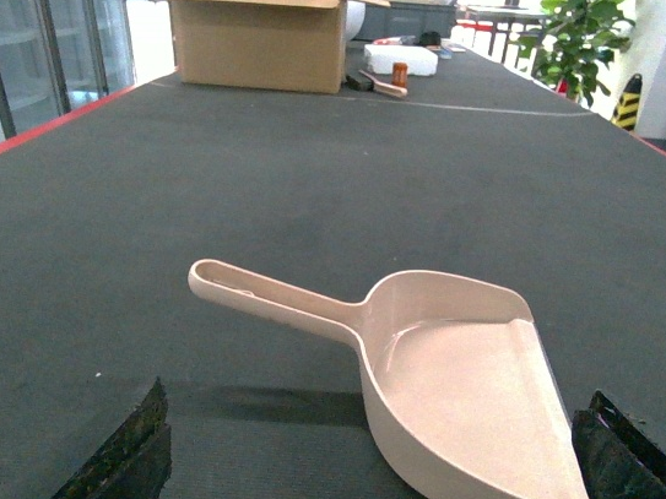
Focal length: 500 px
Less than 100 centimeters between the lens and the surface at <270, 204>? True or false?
True
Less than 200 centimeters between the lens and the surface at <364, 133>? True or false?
True
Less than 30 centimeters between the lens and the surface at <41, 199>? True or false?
False
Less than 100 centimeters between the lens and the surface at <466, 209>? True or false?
True
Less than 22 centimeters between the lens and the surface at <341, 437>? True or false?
False
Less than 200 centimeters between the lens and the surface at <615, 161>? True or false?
True
